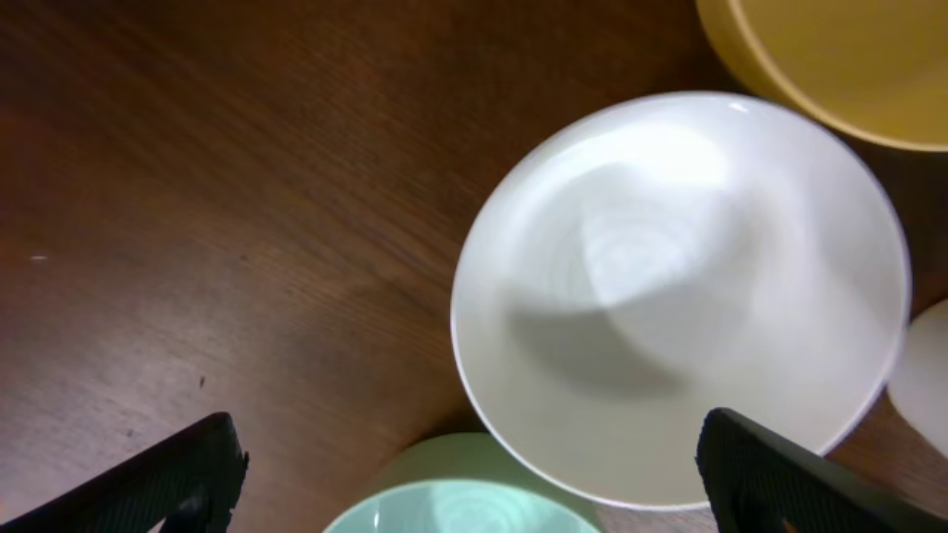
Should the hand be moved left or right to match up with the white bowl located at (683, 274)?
I'd say right.
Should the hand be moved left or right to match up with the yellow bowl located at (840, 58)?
I'd say right.
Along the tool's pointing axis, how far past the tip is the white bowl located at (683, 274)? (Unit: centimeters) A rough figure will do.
8 centimeters forward.
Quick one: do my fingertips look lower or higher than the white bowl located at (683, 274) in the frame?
The fingertips are lower in the frame.
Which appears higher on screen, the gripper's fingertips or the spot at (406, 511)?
The gripper's fingertips are higher in the picture.
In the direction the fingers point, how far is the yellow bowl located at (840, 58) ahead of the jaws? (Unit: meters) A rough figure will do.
That'd be 0.10 meters.
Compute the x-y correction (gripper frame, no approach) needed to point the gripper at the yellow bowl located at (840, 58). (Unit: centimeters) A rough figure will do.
Go 12 centimeters right and 7 centimeters up.
